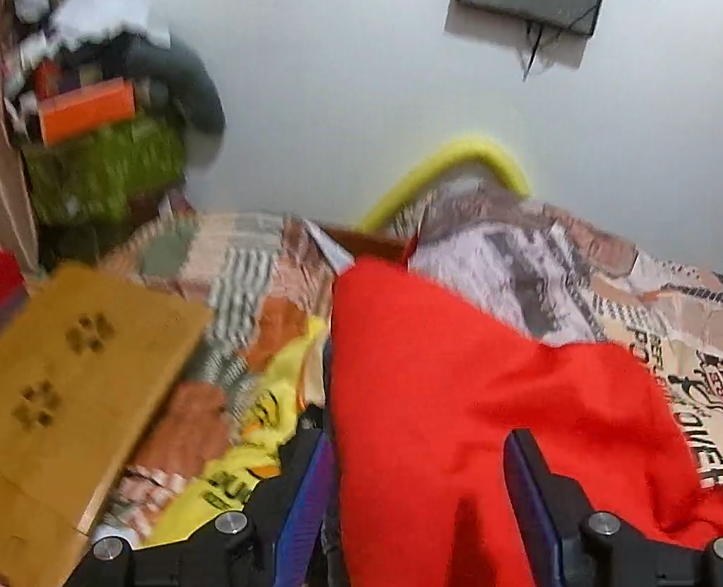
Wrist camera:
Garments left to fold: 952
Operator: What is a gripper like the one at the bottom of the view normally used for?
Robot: It is used for grasping and moving objects.
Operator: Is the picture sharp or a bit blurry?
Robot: A bit blurry
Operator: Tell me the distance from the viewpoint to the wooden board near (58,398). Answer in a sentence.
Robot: The wooden board near (58,398) sits about 44 cm away.
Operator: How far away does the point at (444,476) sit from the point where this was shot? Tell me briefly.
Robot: Maybe 14 cm.
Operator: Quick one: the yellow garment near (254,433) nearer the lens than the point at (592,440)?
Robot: No
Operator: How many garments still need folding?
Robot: 952 garments
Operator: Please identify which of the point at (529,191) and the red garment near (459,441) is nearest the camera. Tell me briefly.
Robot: Closer: the red garment near (459,441)
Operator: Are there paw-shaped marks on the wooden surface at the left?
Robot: Yes, there are.
